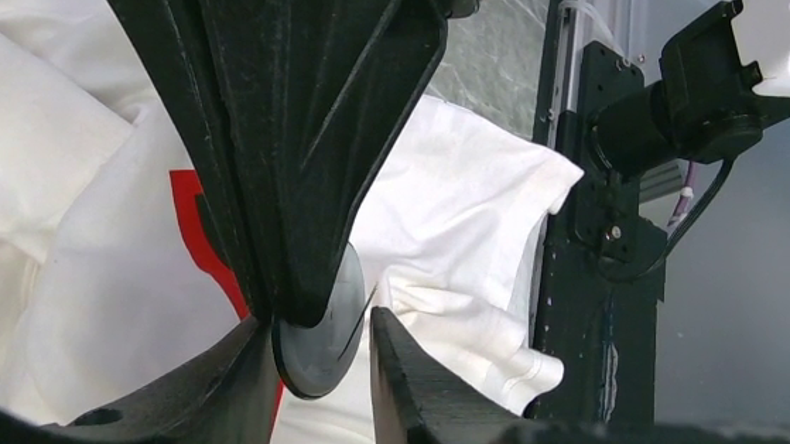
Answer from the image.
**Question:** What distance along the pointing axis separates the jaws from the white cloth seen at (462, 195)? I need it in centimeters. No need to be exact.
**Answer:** Something like 20 cm.

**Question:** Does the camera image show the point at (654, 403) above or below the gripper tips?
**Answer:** The point at (654, 403) appears below the gripper tips in the camera image.

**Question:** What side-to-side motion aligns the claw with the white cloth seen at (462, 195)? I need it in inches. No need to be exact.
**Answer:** 3 in right, roughly.

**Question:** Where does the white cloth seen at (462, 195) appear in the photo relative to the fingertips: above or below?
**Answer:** The white cloth seen at (462, 195) appears above the fingertips in the photo.

